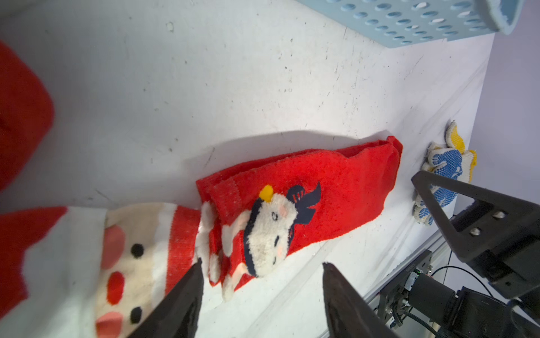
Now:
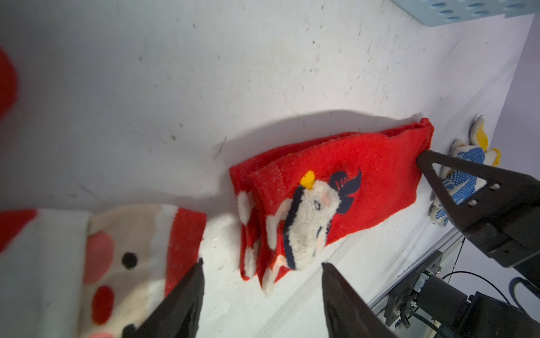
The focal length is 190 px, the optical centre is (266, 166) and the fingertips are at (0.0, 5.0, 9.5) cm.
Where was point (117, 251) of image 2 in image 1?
[127, 242]
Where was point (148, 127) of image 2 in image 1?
[150, 142]
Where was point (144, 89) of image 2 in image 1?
[147, 112]
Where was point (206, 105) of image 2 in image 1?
[197, 123]
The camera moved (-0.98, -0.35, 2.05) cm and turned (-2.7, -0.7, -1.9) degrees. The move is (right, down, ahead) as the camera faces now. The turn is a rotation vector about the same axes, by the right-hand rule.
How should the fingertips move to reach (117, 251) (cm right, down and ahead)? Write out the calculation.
Match in image 1: (127, 242)
Lens distortion: small
Without the rotation = (127, 242) rotated by (2.7, 0.7, 1.9) degrees = (131, 227)
Parallax in y = 227 - 251 = -24 px
Pixels from centre = 227 - 166 = 61 px
Depth = (focal length * move down - pixels from centre * move ahead) / parallax = (190 * (-0.35) - 61 * 2.05) / (-24) = (-66.5 - 125.05) / (-24) = -191.55 / (-24) = 8.0 cm
Right of the camera ~ -6.3 cm
Down from the camera ~ 3.4 cm
From the fingertips = (right, down, depth) - fingertips = (-6.3, 3.4, 8.0) - (0.0, 5.0, 9.5) = (-6.3, -1.6, -1.5) cm
Between the fingers? no
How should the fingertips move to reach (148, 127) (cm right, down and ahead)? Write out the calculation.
Match in image 1: (150, 142)
Lens distortion: small
Without the rotation = (150, 142) rotated by (2.7, 0.7, 1.9) degrees = (153, 129)
Parallax in x = 153 - 148 = 5 px, too small to triangulate
Depth by eye ~ 8.0 cm
Right of the camera = (x - centre x) * depth / focal length = (148 - 266) * 8.0 / 190 = -5.0 cm
Down from the camera = (y - centre y) * depth / focal length = (127 - 166) * 8.0 / 190 = -1.6 cm
From the fingertips = (right, down, depth) - fingertips = (-5.0, -1.6, 8.0) - (0.0, 5.0, 9.5) = (-5.0, -6.6, -1.5) cm
Between the fingers? no
